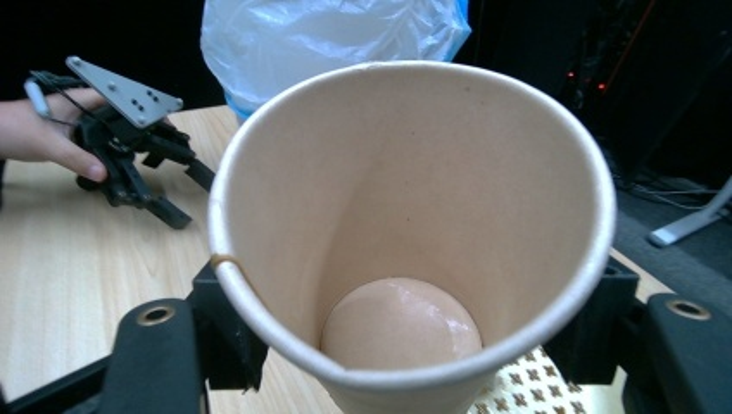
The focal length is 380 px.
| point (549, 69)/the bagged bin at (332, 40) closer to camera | the bagged bin at (332, 40) |
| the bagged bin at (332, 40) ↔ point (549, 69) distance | 1.530 m |
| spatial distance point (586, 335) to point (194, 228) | 0.399 m |
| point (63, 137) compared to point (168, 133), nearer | point (63, 137) |
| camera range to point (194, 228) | 0.401 m |
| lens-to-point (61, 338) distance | 0.296 m |
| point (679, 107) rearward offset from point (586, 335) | 1.300 m |
